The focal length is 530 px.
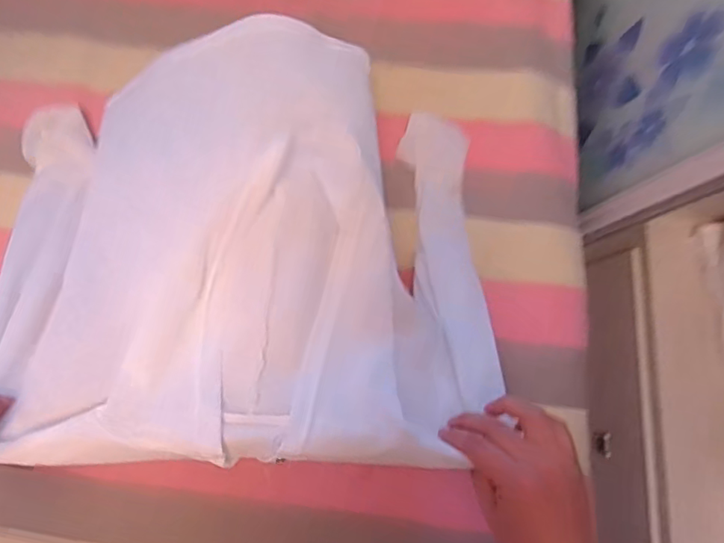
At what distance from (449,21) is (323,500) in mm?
711

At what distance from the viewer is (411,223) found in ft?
2.403

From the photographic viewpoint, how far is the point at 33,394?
42.8cm

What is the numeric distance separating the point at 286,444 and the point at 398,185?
418 millimetres

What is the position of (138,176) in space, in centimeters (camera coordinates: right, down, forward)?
(-26.1, -11.0, 58.3)

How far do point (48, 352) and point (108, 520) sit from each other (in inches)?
11.22

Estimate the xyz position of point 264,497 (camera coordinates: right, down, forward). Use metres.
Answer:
(-0.128, 0.288, 0.677)

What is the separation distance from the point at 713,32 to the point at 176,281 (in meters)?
0.693

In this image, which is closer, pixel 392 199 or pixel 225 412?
pixel 225 412

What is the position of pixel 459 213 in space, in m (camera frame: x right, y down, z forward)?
(0.122, -0.078, 0.746)

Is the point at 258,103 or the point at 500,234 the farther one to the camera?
the point at 500,234

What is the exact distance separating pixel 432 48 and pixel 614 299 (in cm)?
50.3

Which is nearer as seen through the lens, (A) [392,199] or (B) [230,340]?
(B) [230,340]

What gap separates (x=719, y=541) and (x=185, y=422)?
0.795 meters

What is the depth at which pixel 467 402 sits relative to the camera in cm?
53.0

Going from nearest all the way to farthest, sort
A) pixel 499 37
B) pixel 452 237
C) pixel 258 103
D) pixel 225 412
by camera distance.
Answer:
pixel 225 412 < pixel 258 103 < pixel 452 237 < pixel 499 37

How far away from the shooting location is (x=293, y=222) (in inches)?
20.40

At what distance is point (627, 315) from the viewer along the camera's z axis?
3.054 feet

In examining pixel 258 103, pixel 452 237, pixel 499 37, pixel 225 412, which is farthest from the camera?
pixel 499 37

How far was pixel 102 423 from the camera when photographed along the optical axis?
41.8cm

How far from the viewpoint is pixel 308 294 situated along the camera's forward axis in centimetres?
52.0

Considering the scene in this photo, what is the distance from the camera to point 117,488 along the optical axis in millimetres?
630

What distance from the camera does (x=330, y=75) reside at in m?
0.601
